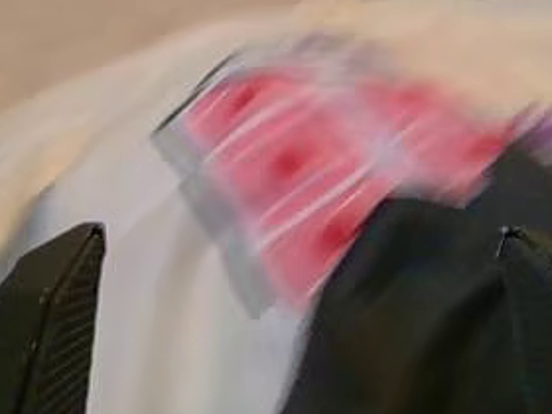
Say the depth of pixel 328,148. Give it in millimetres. 191 millimetres.
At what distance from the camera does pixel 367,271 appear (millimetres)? 170 millimetres.
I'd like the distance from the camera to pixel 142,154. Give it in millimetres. 216 millimetres.
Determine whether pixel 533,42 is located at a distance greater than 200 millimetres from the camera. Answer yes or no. Yes.
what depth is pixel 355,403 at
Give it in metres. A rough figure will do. 0.16 metres.
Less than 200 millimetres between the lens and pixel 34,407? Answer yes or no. Yes.
